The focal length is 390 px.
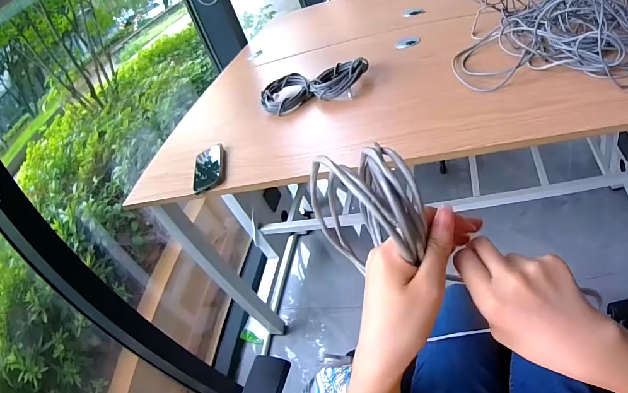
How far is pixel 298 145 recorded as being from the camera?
30.38 inches

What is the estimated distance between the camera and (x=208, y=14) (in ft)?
4.566

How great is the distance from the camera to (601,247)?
1.123 meters

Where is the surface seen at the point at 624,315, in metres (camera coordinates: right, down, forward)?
(0.422, 0.186, 0.403)

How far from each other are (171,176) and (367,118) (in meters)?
0.477

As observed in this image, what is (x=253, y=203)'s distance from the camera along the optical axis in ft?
4.233

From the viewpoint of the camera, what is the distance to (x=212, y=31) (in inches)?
56.96

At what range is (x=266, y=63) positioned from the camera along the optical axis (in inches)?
48.03

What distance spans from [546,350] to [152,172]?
941mm

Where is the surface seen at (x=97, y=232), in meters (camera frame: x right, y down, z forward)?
(-0.866, 0.154, 1.357)

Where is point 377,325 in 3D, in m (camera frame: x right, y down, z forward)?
(0.038, 0.085, 0.244)

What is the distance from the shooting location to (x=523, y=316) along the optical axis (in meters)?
0.215

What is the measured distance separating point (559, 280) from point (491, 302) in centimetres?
4.9

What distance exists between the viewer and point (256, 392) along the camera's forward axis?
21.63 inches

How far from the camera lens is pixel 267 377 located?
559mm
